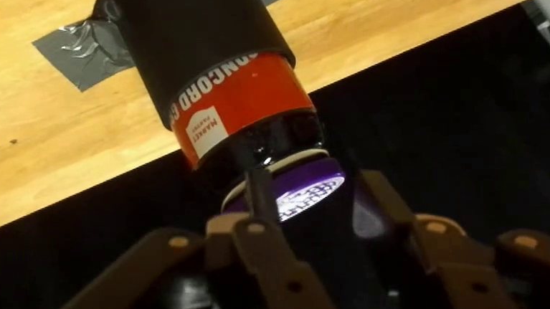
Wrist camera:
Q: What's the as-the-crow-flies distance from the bottle at (259,111) to the pale elastic at (282,163)?
A) 0.2 inches
B) 1.0 inches
C) 0.5 inches
D) 2.2 inches
A: B)
Q: The pale elastic at (282,163) vs pixel (503,163), which is nearer the lens?
A) pixel (503,163)
B) the pale elastic at (282,163)
A: B)
Q: Which is nearer in depth, pixel (447,130) or pixel (133,274)?
A) pixel (447,130)
B) pixel (133,274)
A: B)
Q: Depth ordering question: pixel (396,112) in front of the bottle at (259,111) relative to the camera?
A) No
B) Yes
A: A)
Q: Compute the depth of pixel (8,182) in camera coordinates.
A) 58.8 inches
B) 30.5 inches
C) 15.8 inches
A: C)
Q: What's the range from the camera to pixel (385,118)?
A) 8.0 inches
B) 68.2 inches
C) 16.4 inches
D) 33.4 inches
A: D)
